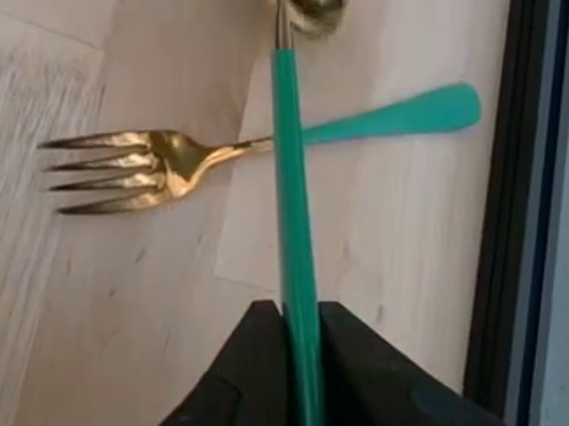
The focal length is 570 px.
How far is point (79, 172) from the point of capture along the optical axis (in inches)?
6.08

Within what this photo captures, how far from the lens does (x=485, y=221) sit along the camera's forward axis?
232 millimetres

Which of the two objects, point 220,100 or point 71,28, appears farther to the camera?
point 220,100

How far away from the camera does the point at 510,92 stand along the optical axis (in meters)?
0.244

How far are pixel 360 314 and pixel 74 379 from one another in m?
0.097

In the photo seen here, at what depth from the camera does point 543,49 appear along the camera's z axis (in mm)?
243

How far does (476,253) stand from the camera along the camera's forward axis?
22.9 centimetres

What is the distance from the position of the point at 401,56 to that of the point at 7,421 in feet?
0.587

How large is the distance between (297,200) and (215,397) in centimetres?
4.5

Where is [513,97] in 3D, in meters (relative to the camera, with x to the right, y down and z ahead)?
(0.094, -0.048, 0.244)

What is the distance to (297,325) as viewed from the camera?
3.55 inches

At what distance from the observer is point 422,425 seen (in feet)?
0.207

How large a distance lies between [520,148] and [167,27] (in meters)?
0.148

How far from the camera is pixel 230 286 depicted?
17.5cm

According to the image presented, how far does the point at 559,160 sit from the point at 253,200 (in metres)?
0.135

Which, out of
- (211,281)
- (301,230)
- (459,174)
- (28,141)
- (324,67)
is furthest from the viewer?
(459,174)

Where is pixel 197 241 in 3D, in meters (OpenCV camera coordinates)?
(-0.027, 0.009, 0.170)

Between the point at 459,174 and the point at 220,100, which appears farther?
the point at 459,174

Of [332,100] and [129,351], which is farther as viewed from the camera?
[332,100]

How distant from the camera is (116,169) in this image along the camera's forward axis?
15.9cm

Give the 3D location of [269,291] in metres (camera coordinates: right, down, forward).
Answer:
(-0.005, 0.025, 0.181)

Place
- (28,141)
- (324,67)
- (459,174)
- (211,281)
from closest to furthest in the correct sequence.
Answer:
(28,141) → (211,281) → (324,67) → (459,174)

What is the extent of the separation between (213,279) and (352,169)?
6.5cm
